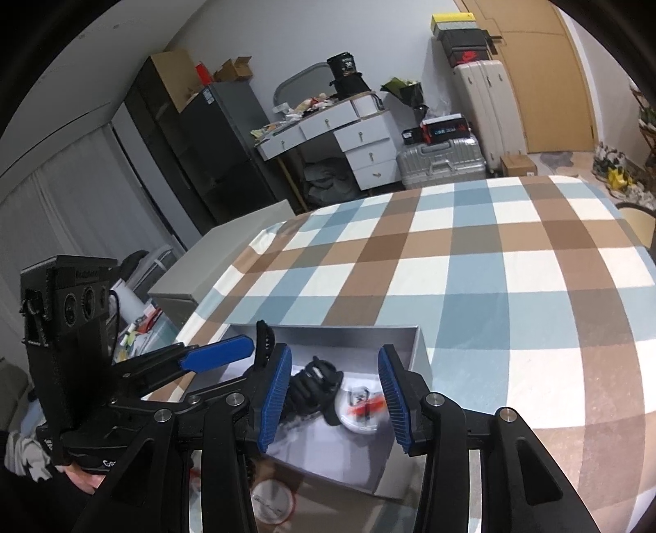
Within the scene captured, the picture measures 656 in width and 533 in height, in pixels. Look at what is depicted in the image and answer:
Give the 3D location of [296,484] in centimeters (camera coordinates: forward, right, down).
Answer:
(14.5, -2.9, 14.9)

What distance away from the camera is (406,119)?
4.961 feet

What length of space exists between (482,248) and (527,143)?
6.497 ft

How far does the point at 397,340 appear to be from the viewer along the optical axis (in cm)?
15.4

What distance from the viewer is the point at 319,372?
16.9cm

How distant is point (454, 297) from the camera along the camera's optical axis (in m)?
0.22

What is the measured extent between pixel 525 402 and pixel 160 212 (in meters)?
3.50

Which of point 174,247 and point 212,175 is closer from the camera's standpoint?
point 212,175

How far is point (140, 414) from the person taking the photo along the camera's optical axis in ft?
0.28

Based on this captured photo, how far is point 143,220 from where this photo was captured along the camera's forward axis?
2472 millimetres

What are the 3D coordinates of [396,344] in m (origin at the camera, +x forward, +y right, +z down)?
(0.156, 0.040, 0.038)

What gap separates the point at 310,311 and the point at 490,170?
1.48 metres

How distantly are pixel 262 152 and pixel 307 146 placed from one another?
43.9 cm

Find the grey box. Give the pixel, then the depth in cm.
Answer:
(422,353), 14.0 cm

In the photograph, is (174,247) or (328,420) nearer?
(328,420)

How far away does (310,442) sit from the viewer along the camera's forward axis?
0.557 ft

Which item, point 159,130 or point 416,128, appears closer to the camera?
point 416,128

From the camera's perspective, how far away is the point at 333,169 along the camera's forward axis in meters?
1.82
